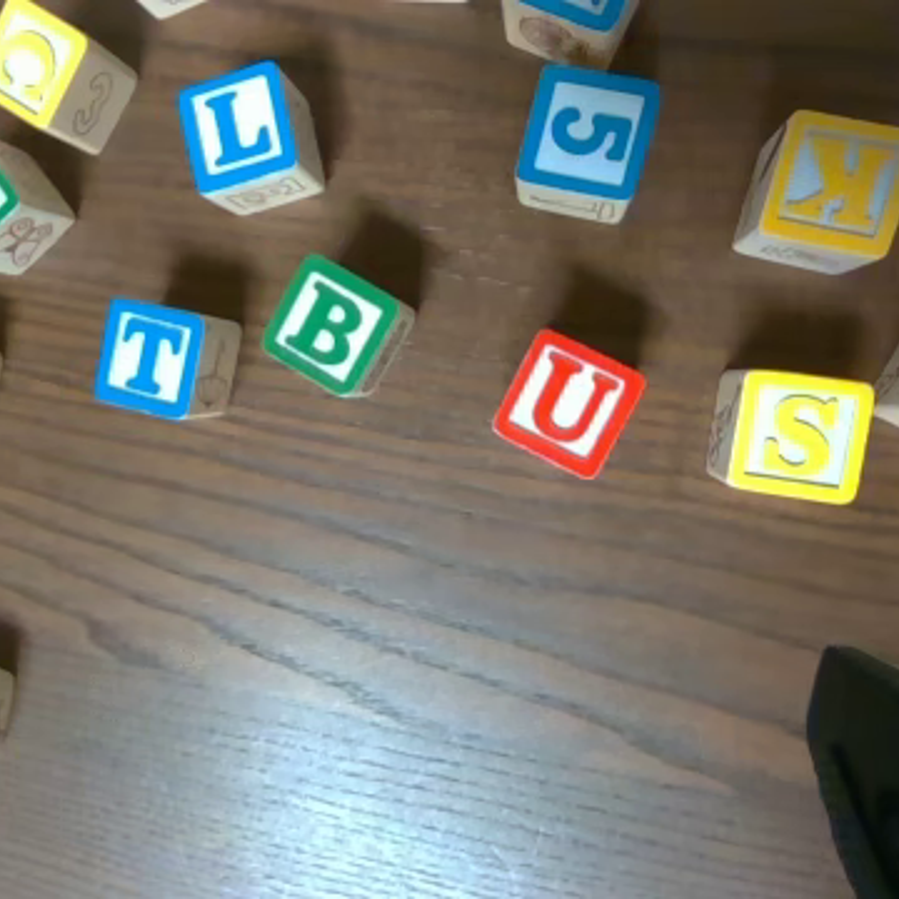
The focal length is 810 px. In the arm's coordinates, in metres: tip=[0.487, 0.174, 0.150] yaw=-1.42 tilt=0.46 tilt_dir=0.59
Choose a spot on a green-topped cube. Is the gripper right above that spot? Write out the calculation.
Green-topped cube: at (338, 328)
Spot straight below the gripper: (479, 553)
Gap right in the picture: about -0.036 m
Gap up in the picture: about 0.065 m
Picture right, in the arm's axes = (cos(yaw), sin(yaw)) = (cos(-1.42), sin(-1.42)) = (0.150, -0.989)
Picture up, in the arm's axes = (-sin(yaw), cos(yaw)) = (0.989, 0.150)
Move = gap right * picture right + gap up * picture up = -0.036 * (0.150, -0.989) + 0.065 * (0.989, 0.150) = (0.059, 0.045) m
Target = tip + move = (0.487, 0.174) + (0.059, 0.045) = (0.546, 0.219) m
Distance to move = sqrt(0.059^2 + 0.045^2) = 0.074 m
Lined up (within 0.02 m)? 0.074 >= 0.02, so no
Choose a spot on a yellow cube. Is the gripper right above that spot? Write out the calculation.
Yellow cube: at (792, 420)
Spot straight below the gripper: (479, 553)
Gap right in the picture: about 0.079 m
Gap up in the picture: about 0.040 m
Picture right, in the arm's axes = (cos(yaw), sin(yaw)) = (cos(-1.42), sin(-1.42)) = (0.150, -0.989)
Picture up, in the arm's axes = (-sin(yaw), cos(yaw)) = (0.989, 0.150)
Move = gap right * picture right + gap up * picture up = 0.079 * (0.150, -0.989) + 0.040 * (0.989, 0.150) = (0.051, -0.072) m
Target = tip + move = (0.487, 0.174) + (0.051, -0.072) = (0.538, 0.102) m
Distance to move = sqrt(0.051^2 + (-0.072)^2) = 0.088 m
Lined up (within 0.02 m)? 0.088 >= 0.02, so no
